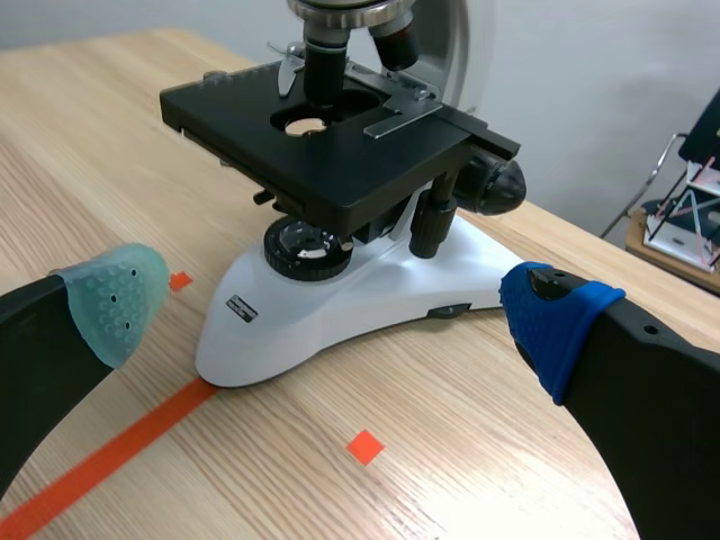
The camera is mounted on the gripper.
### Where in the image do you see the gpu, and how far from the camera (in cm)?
I don't see the gpu anywhere in the frame.

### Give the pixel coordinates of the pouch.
I'd need a view that shows the pouch, and this one doesn't.

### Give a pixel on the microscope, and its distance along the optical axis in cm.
(338,170), 20.8 centimetres

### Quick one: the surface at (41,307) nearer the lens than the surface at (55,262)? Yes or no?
Yes

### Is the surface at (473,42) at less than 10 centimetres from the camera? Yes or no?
No

